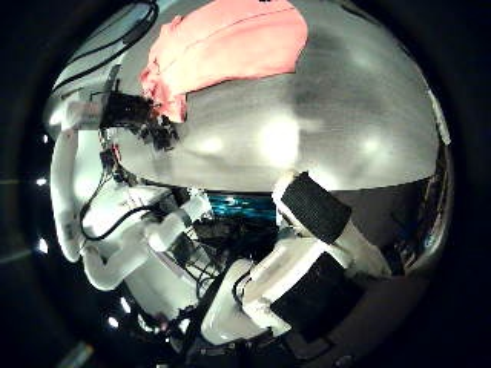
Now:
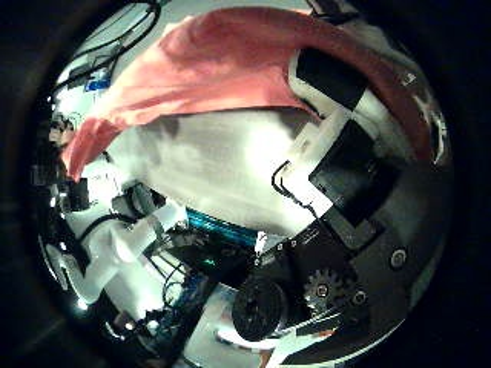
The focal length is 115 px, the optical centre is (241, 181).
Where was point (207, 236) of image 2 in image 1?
[232, 223]
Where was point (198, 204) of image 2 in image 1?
[216, 182]
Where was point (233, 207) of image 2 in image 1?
[244, 174]
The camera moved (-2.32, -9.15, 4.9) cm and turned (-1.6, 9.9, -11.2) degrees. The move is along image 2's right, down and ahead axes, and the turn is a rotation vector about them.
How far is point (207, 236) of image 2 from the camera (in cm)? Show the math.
Same point in image 1: (232, 223)
Lens distortion: too large to triangulate
Depth by eye ~ 47.6 cm
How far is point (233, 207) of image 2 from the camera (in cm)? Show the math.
Same point in image 1: (244, 174)
Lens distortion: small
Corrected for the turn = (244, 174) rotated by (1.6, -9.9, 11.2) degrees = (226, 169)
Shift in y = 169 - 207 = -38 px
Pixels from centre = 169 - 181 = -12 px
Depth = (focal length * move down - pixels from centre * move ahead) / shift = (115 * (-9.15) - (-12) * 4.9) / (-38) = (-1052.25 - (-58.8)) / (-38) = -993.45 / (-38) = 26.1 cm
